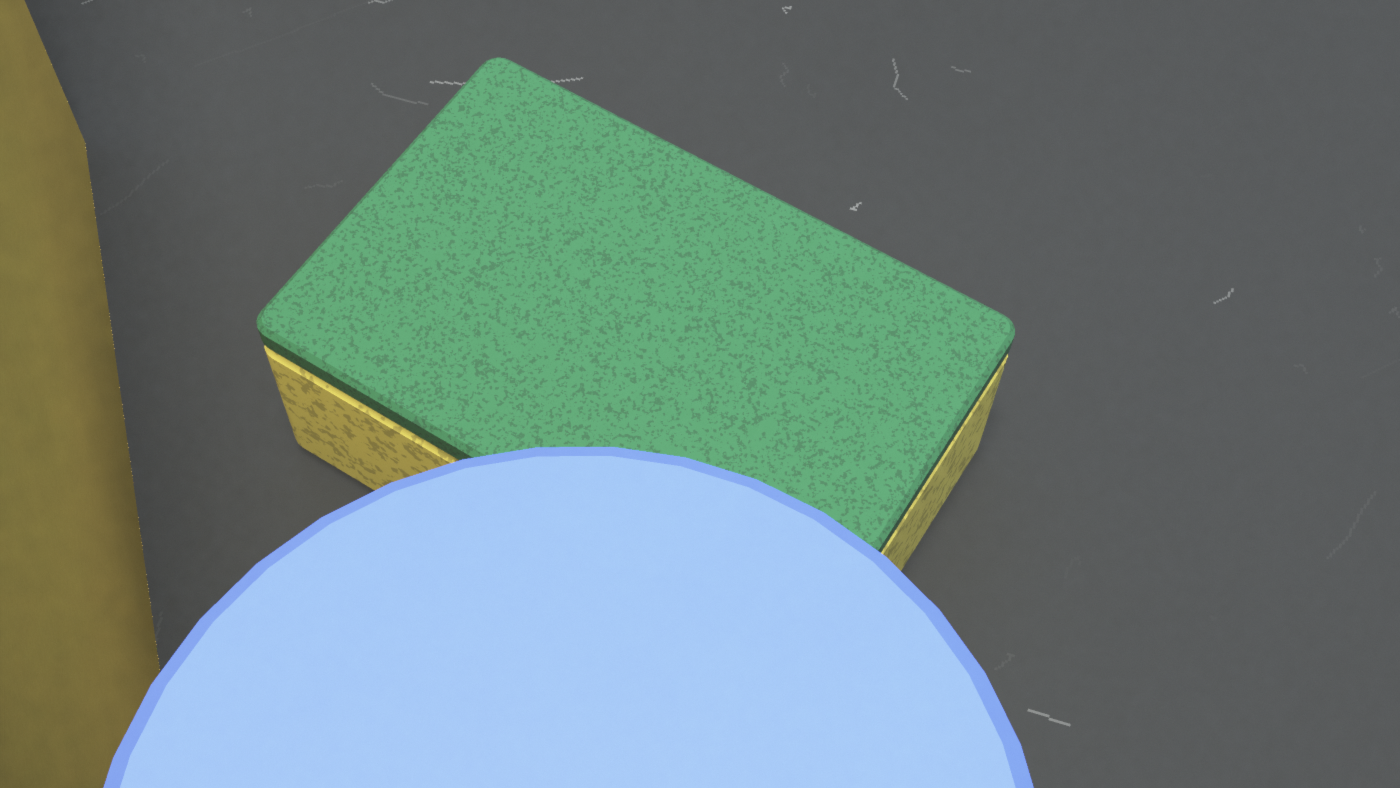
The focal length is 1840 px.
(1) Compare the spot at column 687, row 666 with the sponge at column 625, row 320: which one is closer to the camera?
Solution: The spot at column 687, row 666
(2) What distance is the spot at column 342, row 161 from the camera at? Roughly is fine.
Solution: About 36 cm
(3) what is distance of the spot at column 953, row 290 to the camera
Roughly is fine.
Solution: About 30 cm
(4) Camera-to-spot at column 96, row 130 range? Roughly is fine.
Solution: About 37 cm
